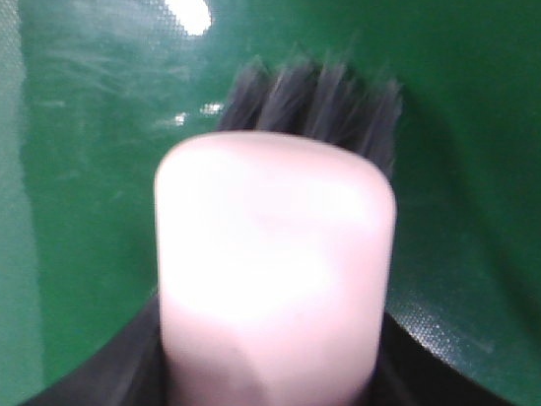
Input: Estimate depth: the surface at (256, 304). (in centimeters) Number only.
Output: 8.2
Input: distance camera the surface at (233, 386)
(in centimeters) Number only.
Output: 8.7
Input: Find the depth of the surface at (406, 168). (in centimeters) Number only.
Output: 12.7
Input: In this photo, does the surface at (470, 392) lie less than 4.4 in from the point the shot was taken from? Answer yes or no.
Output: yes
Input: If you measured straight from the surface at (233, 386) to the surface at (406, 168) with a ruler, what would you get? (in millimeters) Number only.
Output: 71
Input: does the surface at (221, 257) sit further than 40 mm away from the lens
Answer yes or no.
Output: yes
